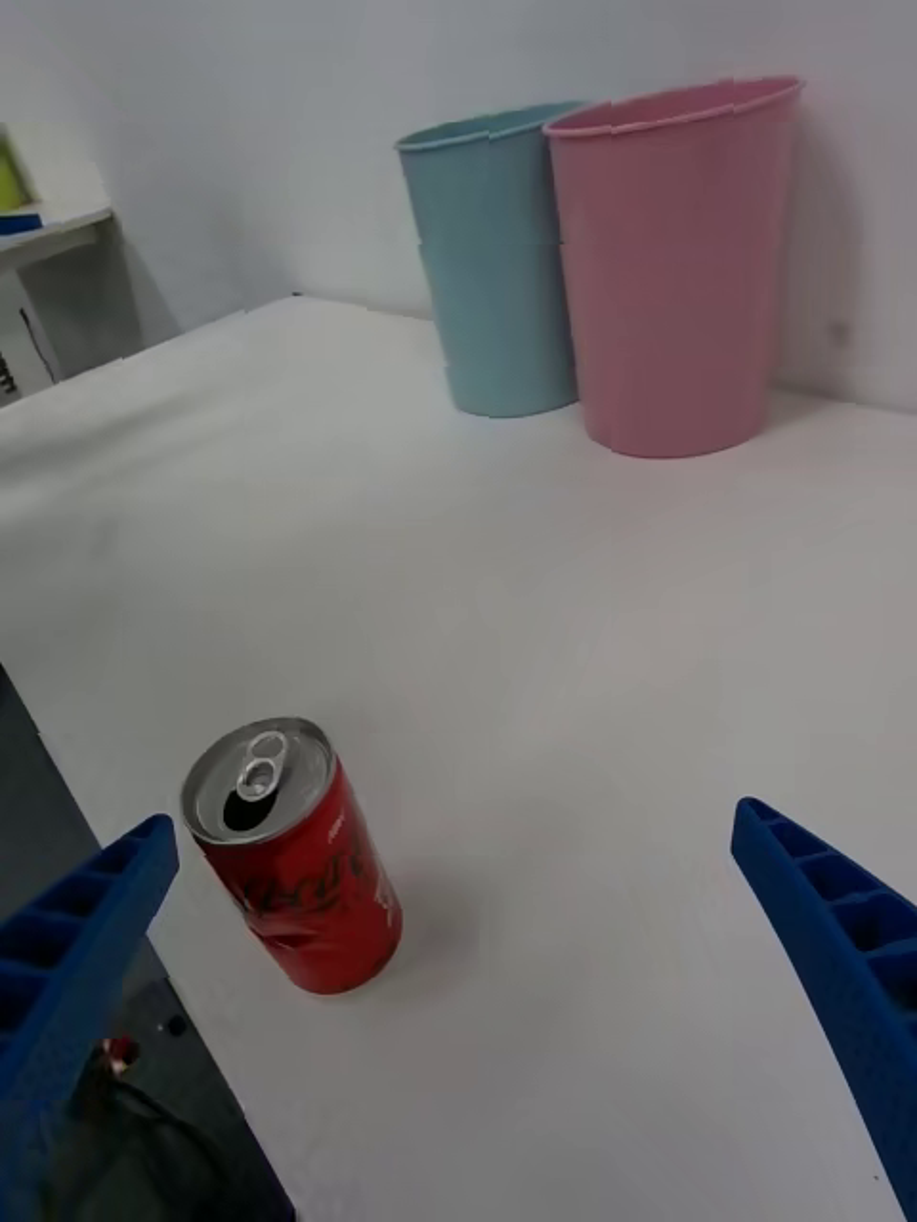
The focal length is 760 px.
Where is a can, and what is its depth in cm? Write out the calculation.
Position in the image: (281, 821)
Opposite edges: (231, 893), (363, 820)
Size in pixels = √((363 − 231)² + (893 − 820)²) = 151 px
True size ≈ 4.8 cm
Distance = focal length × true size / size in pixels = 760 × 4.8 / 151 = 24.2 cm
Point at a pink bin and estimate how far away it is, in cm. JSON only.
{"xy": [669, 252], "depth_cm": 47.7}
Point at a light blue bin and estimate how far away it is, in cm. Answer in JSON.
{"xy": [486, 214], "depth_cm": 56.9}
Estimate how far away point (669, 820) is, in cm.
32.1
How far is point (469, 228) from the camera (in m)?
0.579
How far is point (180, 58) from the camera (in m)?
1.092
